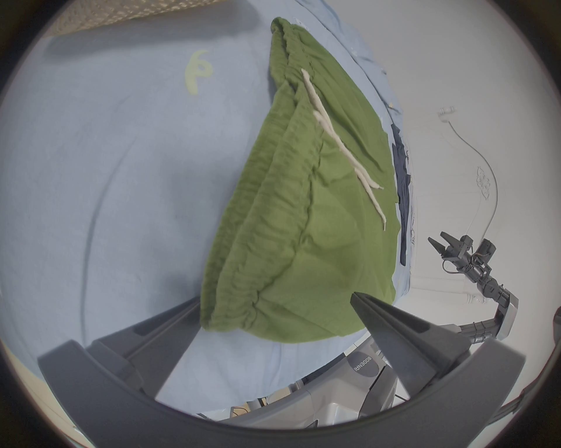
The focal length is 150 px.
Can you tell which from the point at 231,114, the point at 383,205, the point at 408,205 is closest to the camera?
the point at 231,114

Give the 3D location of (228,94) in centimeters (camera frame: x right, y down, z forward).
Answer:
(-4.0, -9.9, 9.0)

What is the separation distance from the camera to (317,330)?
4.76 inches

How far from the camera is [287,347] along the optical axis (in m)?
0.117

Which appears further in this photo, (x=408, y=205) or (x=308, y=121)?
(x=408, y=205)

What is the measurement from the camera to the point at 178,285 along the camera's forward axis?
0.071 m

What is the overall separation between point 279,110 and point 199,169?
0.224 ft

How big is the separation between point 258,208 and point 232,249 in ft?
0.087

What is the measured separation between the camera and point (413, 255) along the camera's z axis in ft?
2.508

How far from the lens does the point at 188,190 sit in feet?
0.253

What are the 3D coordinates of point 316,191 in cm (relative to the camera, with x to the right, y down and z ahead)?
(2.5, -2.3, 10.4)

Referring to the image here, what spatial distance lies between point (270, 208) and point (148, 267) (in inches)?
2.89

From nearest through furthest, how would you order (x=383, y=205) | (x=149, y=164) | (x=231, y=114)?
(x=149, y=164) → (x=231, y=114) → (x=383, y=205)

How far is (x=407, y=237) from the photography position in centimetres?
68.5

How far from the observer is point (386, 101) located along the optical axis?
534mm

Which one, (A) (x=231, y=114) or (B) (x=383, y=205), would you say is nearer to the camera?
(A) (x=231, y=114)

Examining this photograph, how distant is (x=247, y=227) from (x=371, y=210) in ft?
0.643

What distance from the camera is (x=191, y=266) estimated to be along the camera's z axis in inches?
3.02

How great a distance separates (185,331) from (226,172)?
9.6 centimetres

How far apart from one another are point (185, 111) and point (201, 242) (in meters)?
0.084

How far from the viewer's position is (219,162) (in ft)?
0.292

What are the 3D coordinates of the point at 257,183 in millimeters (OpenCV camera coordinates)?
(-14, -23, 85)
